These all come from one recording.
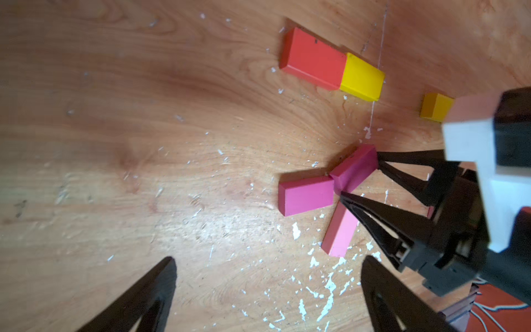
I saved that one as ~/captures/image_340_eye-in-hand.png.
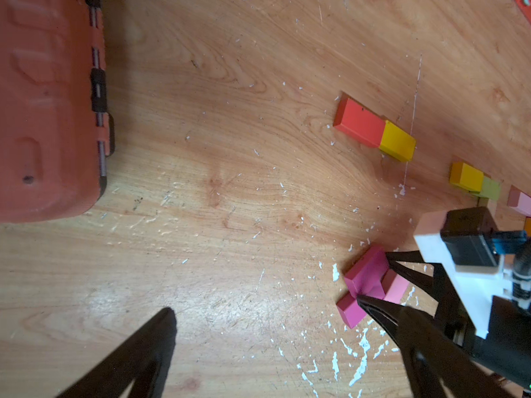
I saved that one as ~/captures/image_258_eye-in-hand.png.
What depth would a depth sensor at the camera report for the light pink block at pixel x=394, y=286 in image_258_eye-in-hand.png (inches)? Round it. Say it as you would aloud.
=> Eleven inches
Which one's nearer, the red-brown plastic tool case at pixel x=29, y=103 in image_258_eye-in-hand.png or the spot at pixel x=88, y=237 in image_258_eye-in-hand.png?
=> The red-brown plastic tool case at pixel x=29, y=103 in image_258_eye-in-hand.png
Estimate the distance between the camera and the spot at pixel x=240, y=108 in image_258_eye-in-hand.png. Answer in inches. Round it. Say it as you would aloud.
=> Eight inches
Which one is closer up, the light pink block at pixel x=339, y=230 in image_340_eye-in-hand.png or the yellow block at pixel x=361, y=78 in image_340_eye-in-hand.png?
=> The yellow block
